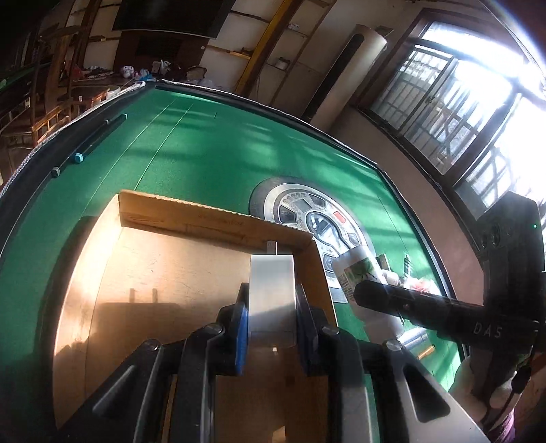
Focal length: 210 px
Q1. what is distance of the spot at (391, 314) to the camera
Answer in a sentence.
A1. From the viewpoint of this photo, the spot at (391, 314) is 115 mm away.

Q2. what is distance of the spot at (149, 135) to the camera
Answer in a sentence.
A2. From the viewpoint of this photo, the spot at (149, 135) is 272 mm away.

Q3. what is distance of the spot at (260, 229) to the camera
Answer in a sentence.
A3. From the viewpoint of this photo, the spot at (260, 229) is 206 mm away.

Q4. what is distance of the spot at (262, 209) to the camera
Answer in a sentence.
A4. From the viewpoint of this photo, the spot at (262, 209) is 274 mm away.

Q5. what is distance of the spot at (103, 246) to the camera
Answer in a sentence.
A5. From the viewpoint of this photo, the spot at (103, 246) is 135 mm away.

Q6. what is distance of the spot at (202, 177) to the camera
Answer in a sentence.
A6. From the viewpoint of this photo, the spot at (202, 177) is 264 mm away.

